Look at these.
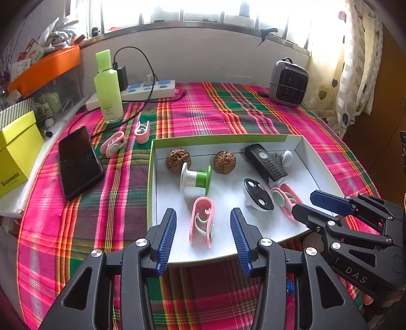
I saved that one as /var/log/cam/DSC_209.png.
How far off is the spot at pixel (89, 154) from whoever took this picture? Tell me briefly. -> Roughly 7.8 inches.
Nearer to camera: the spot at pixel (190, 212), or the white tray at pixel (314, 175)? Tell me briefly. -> That would be the spot at pixel (190, 212).
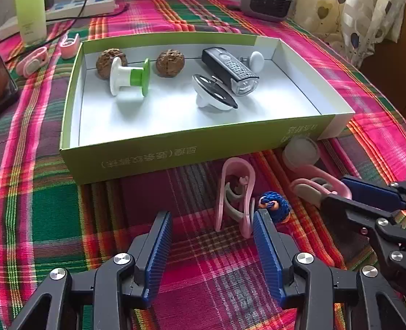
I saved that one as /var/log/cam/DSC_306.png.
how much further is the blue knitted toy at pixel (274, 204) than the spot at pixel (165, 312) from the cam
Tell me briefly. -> 1.0 inches, approximately.
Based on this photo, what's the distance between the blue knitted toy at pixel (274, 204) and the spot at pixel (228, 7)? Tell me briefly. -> Roughly 19.2 inches.
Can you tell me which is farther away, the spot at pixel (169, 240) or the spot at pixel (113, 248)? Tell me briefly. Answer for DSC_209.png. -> It would be the spot at pixel (113, 248).
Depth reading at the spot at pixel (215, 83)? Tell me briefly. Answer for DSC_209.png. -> Somewhere near 17.6 inches.
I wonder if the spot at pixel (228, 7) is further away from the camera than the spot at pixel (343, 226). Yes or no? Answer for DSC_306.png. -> Yes
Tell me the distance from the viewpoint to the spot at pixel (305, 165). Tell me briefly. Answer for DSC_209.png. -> 8.8 inches or so.
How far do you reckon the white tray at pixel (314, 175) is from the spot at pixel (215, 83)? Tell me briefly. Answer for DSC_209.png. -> About 15.9 inches.
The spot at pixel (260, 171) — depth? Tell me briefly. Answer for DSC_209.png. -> Depth: 7.6 inches.
